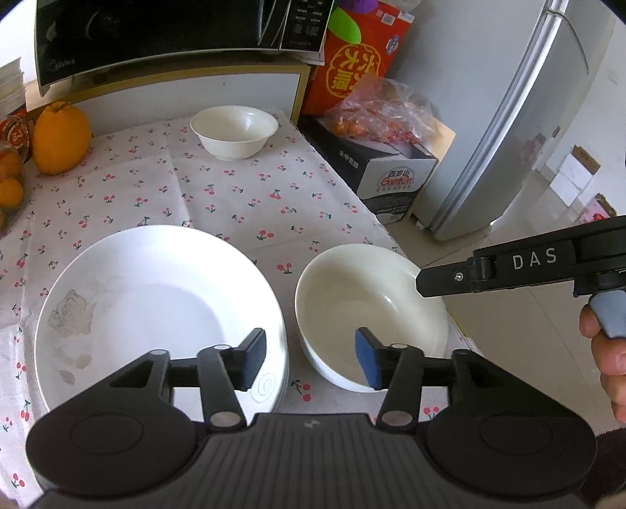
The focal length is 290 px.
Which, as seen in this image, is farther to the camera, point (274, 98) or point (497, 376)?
point (274, 98)

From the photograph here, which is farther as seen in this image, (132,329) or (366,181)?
(366,181)

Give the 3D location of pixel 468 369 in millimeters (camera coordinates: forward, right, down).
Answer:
(81, 52, 34)

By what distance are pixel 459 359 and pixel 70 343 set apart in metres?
0.222

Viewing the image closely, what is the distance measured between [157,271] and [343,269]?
14.0cm

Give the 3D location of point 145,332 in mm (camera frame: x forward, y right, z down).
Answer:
(177, -115, 48)

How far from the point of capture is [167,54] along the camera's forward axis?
28.3cm

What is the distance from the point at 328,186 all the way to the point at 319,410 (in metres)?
0.251

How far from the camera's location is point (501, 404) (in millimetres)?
56

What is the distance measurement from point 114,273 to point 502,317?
941 millimetres

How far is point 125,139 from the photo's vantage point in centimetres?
33.4

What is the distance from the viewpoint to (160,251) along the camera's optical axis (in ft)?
0.636

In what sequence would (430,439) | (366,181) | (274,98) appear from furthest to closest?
(366,181)
(274,98)
(430,439)

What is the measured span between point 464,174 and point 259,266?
2.077ft

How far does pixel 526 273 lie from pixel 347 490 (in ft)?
0.344

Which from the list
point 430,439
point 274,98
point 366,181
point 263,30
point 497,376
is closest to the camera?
point 430,439

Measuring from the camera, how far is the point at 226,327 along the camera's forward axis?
0.617ft

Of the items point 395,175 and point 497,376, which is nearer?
point 497,376

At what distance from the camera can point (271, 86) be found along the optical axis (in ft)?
1.480

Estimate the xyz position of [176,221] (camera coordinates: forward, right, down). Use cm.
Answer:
(26.5, -13.2, -4.3)

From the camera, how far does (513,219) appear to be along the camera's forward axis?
3.767ft

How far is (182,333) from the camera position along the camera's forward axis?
18.3 cm

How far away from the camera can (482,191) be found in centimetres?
68.2
